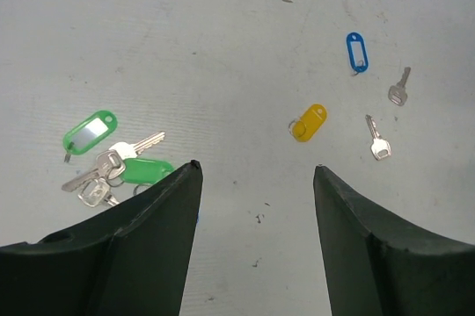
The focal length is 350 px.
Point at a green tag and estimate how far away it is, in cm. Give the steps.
Position in the image: (86, 134)
Edges: (66, 149), (113, 115)
Size in pixels = √((113 - 66)² + (149 - 115)²) = 58 px
Actual size ≈ 4.8 cm
Depth = focal length × actual size / size in pixels = 350 × 4.8 / 58 = 29.0 cm
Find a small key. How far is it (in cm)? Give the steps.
Position in the image: (379, 147)
Edges: (369, 115), (384, 158)
Size in pixels = √((384 - 369)² + (158 - 115)²) = 46 px
Actual size ≈ 5.2 cm
Depth = focal length × actual size / size in pixels = 350 × 5.2 / 46 = 39.6 cm
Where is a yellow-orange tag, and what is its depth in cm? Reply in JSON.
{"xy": [307, 125], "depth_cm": 36.7}
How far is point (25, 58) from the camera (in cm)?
29.6
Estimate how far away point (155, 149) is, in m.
0.32
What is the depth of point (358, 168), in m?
0.38
